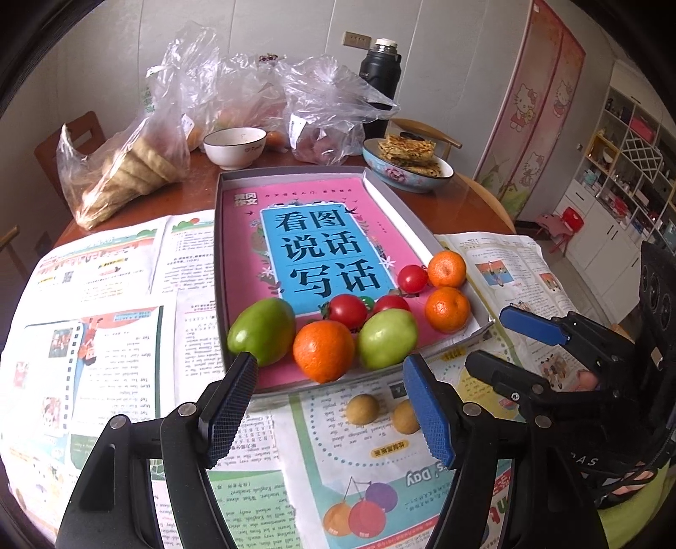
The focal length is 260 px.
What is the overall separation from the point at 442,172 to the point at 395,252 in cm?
28.1

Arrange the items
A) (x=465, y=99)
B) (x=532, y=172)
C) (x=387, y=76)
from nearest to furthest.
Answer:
(x=387, y=76), (x=465, y=99), (x=532, y=172)

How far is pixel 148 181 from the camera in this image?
30.6cm

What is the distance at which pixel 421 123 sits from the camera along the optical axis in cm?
110.1

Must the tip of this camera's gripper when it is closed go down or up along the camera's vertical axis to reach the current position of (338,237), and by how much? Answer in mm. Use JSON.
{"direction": "up", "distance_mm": 94}

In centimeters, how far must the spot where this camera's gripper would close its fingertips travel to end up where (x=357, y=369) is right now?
6.1

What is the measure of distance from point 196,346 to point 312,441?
4.74 inches

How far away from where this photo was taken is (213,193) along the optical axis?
0.347 metres

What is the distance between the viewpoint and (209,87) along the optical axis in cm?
30.6

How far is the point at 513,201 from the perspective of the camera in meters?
1.764

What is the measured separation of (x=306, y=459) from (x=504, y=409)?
18.6 centimetres

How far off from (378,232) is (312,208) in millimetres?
93

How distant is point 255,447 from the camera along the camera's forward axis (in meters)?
0.152

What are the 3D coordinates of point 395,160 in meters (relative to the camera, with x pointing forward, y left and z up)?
(0.402, -0.109, 0.222)

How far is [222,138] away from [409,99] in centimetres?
107.1

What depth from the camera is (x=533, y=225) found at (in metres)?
2.129

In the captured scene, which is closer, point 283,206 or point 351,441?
point 351,441

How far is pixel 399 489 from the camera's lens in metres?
0.141

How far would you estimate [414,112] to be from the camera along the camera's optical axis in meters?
1.069

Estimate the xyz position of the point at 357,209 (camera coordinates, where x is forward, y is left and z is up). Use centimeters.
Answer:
(34.3, -3.3, 10.8)

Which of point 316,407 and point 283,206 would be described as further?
point 283,206

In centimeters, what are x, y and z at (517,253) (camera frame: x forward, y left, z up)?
(37.6, -32.8, 6.3)

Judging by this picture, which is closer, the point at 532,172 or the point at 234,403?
the point at 234,403

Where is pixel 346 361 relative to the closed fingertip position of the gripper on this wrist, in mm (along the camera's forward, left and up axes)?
(34, -9, -12)

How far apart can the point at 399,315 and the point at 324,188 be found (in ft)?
0.851

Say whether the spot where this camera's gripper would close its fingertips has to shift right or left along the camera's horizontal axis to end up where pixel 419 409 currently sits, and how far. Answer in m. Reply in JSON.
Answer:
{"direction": "right", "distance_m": 0.034}

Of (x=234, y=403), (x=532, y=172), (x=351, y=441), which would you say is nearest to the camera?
(x=234, y=403)
